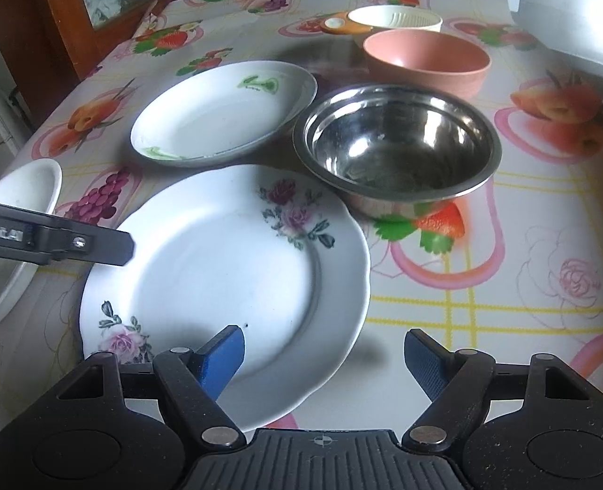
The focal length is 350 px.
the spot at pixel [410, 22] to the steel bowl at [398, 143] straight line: 26 centimetres
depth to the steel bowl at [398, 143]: 25 centimetres
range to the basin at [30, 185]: 28 centimetres
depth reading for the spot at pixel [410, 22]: 37 centimetres
